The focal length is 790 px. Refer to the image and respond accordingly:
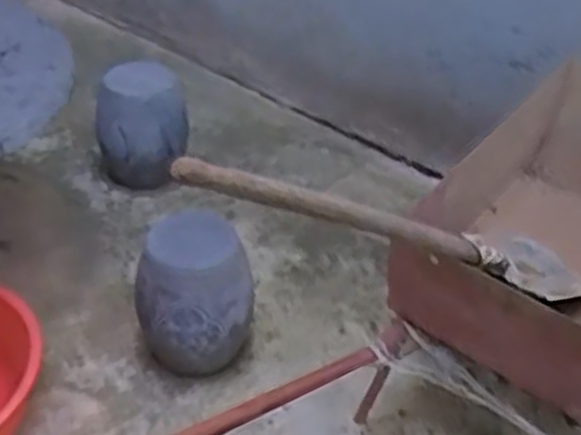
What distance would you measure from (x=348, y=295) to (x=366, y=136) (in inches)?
25.24

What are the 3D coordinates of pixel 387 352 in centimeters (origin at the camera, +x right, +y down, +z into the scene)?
(18.9, 26.2, 152.5)

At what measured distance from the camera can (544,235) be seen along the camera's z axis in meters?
1.653

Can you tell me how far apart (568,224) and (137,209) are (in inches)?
48.60

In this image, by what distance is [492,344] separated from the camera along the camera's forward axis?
1363 millimetres

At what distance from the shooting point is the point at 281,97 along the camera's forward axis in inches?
112.57

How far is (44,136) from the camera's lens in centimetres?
253.4

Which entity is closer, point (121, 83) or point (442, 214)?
point (442, 214)

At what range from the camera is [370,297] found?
2.053 m

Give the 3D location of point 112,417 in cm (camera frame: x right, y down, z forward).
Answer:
(-39.3, 44.2, 173.8)

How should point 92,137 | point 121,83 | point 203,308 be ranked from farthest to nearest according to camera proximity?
point 92,137
point 121,83
point 203,308

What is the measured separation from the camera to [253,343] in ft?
6.369

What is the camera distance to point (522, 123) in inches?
65.35

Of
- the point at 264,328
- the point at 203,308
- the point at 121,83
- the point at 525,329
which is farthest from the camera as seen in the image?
the point at 121,83

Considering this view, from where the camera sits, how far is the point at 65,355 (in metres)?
1.903

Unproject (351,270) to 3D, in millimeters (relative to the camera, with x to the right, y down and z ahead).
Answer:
(167, 144, 2146)

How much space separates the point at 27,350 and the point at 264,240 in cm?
76.8

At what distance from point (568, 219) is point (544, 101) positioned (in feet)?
0.922

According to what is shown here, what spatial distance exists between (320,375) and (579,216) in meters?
0.669

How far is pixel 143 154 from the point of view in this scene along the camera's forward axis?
90.97 inches

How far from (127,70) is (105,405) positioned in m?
0.971

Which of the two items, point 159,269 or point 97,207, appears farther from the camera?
point 97,207

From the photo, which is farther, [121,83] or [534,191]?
[121,83]
